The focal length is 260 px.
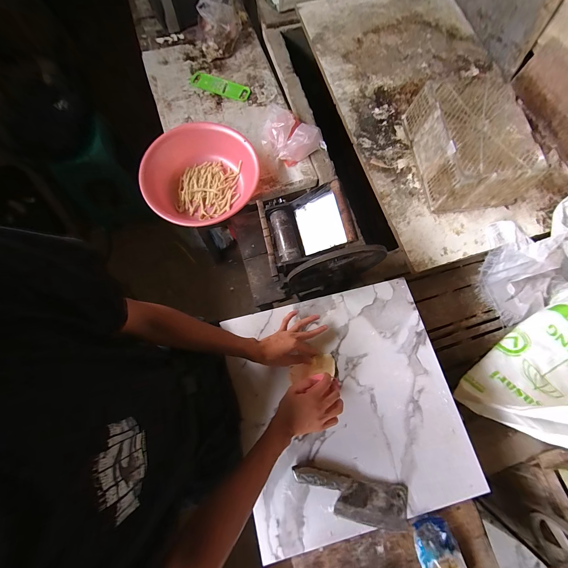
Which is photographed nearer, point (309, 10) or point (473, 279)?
point (473, 279)

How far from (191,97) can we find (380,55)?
0.872 m

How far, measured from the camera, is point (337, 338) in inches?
25.08

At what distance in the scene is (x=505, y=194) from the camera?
93.8 centimetres

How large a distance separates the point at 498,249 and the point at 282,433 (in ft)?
3.247

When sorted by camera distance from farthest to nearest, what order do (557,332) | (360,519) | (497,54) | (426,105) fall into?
(497,54)
(426,105)
(557,332)
(360,519)

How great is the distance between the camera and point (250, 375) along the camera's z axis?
0.608 meters

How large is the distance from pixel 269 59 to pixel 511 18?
1.020 meters

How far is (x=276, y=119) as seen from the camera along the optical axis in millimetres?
1040

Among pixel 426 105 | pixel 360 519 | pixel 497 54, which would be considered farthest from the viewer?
pixel 497 54

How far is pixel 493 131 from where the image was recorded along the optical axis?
91.0 cm

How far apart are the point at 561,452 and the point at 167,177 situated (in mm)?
1538

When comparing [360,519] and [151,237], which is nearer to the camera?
[360,519]

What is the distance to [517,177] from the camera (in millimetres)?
863

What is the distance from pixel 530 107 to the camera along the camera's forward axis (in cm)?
110.5

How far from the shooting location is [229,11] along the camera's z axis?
1146mm

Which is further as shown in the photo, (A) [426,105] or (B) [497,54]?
(B) [497,54]

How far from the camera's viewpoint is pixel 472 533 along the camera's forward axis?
54.6 cm

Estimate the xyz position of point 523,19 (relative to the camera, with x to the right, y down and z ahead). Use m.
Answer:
(0.960, -1.060, 1.039)

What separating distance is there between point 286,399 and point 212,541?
0.232m

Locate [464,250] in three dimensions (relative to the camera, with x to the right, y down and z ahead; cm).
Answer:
(65.4, -12.2, 93.9)

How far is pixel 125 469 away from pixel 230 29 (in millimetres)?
1615

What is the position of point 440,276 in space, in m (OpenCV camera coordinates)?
(0.658, -0.030, 1.092)
